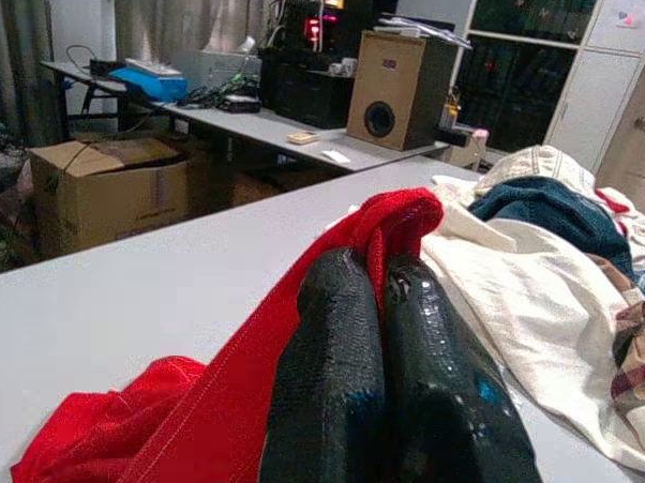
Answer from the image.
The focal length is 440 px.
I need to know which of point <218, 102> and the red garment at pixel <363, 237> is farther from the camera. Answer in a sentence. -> Between the red garment at pixel <363, 237> and point <218, 102>, the one that lies farther from the camera is point <218, 102>.
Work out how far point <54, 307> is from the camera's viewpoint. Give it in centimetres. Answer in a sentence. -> Point <54, 307> lies at roughly 44.7 cm from the camera.
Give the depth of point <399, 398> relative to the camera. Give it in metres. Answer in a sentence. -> The distance from the camera to point <399, 398> is 0.060 m.
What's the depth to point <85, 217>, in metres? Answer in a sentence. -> Looking through the camera, point <85, 217> is about 1.135 m away.
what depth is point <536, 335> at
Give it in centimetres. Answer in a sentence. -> From the lens, point <536, 335> is about 46.3 cm away.
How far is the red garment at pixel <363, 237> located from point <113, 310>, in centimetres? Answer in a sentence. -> A straight line from the red garment at pixel <363, 237> to point <113, 310> would be 44.2 cm long.
